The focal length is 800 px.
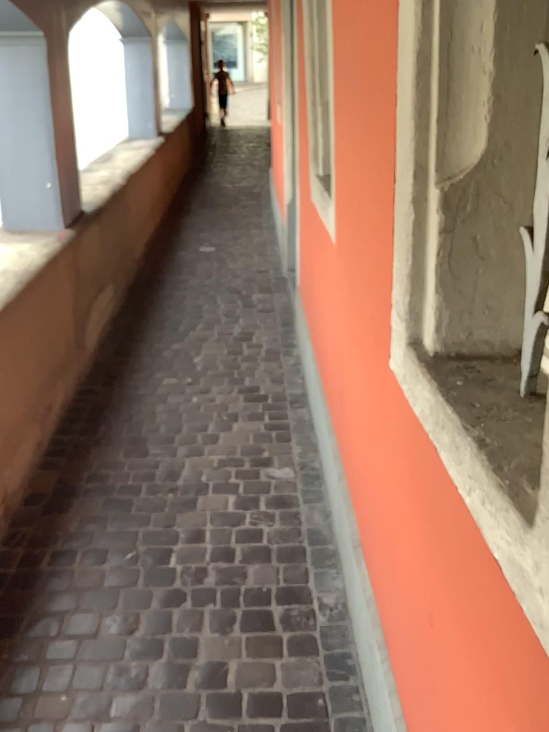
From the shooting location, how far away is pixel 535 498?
0.82 metres

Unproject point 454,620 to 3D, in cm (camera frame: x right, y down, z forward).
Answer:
(25, 35, 112)

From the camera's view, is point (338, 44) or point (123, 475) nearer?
point (338, 44)

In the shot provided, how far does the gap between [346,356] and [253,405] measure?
1519 mm

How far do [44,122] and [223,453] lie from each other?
177cm

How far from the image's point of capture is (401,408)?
1448mm

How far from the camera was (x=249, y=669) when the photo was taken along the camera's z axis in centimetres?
201

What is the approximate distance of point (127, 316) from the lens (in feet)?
15.0

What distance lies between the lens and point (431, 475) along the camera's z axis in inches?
48.5

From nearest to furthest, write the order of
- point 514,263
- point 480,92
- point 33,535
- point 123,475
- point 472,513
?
point 472,513, point 480,92, point 514,263, point 33,535, point 123,475

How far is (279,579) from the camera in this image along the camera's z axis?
2341 mm

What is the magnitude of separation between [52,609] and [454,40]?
180 cm

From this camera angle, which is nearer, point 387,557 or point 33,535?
point 387,557

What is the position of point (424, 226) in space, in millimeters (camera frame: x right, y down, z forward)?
(243, -226, 1304)

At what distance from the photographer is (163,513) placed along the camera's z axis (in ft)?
8.78

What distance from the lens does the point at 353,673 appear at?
6.39ft

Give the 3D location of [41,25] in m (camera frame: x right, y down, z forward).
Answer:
(-1.00, -1.46, 3.41)

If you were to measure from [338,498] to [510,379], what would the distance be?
1595mm

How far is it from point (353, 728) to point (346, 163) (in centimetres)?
125

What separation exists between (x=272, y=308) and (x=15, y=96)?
5.91ft

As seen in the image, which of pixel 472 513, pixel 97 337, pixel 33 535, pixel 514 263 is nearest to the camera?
pixel 472 513

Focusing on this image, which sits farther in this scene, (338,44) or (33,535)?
(33,535)

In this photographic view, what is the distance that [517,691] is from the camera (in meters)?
0.86
